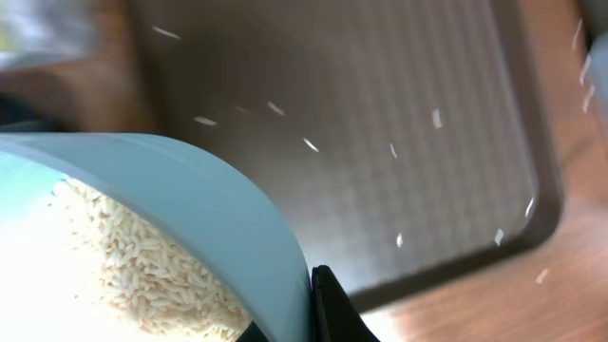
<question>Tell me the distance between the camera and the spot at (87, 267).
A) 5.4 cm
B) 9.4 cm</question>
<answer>B)</answer>
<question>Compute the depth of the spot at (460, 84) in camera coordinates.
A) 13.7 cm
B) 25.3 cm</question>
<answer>B)</answer>
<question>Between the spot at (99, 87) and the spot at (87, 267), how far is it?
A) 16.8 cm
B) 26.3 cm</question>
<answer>A)</answer>
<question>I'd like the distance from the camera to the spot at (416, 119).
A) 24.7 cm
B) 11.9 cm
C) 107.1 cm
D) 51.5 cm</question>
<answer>A)</answer>
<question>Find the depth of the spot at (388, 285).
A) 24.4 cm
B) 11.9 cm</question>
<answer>A)</answer>
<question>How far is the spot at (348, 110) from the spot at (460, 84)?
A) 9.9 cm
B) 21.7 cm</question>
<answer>A)</answer>
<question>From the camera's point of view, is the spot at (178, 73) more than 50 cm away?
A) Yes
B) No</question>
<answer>B)</answer>
